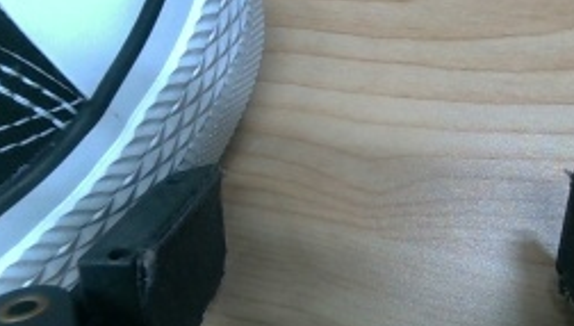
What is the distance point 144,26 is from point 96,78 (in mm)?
12

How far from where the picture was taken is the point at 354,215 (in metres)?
0.109

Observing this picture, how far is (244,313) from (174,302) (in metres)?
0.035

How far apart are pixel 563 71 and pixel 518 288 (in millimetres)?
62

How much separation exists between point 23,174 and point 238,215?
0.146ft

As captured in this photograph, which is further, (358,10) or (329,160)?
(358,10)

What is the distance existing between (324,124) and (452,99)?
0.109 feet

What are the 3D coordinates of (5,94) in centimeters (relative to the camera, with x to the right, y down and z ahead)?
(-4.2, -1.0, 8.0)

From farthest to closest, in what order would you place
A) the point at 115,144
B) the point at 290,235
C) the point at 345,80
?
the point at 345,80
the point at 290,235
the point at 115,144

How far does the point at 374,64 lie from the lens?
0.428 feet

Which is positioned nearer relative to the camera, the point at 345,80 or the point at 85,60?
the point at 85,60

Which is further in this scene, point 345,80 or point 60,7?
point 345,80

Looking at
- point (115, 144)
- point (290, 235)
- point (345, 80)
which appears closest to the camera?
point (115, 144)

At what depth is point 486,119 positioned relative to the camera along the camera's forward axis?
11.8cm

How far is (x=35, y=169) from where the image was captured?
0.265ft

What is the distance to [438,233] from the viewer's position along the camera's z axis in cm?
10.5

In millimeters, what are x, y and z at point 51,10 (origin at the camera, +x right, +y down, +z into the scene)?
(-38, -25, 87)

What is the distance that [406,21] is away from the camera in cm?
13.7

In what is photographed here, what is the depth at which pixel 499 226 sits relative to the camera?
104 millimetres

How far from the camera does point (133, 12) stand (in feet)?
0.293

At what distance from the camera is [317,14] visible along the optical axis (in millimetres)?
141

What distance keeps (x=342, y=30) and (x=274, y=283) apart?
0.073 m

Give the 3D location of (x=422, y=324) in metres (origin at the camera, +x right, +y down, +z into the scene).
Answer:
(0.027, 0.032, 0.096)
